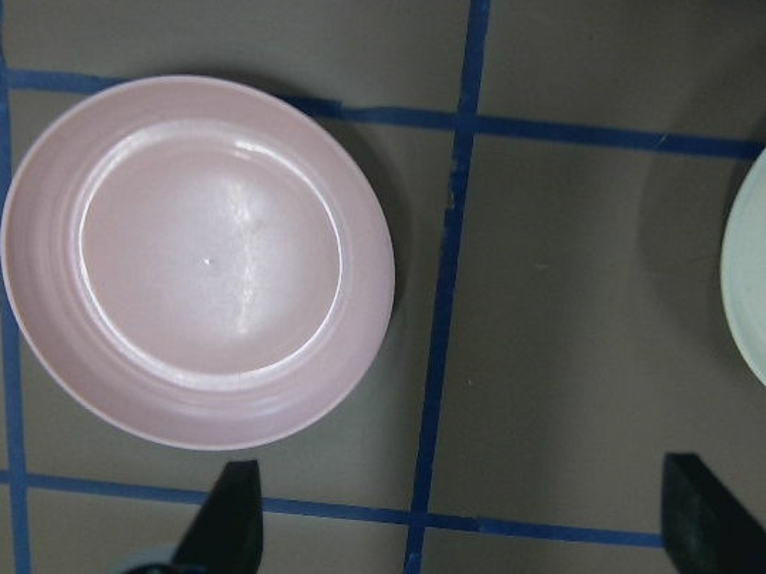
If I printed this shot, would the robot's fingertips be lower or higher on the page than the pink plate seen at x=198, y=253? Lower
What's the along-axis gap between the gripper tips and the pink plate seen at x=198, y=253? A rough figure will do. 0.20 m
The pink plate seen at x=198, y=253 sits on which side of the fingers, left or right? Left
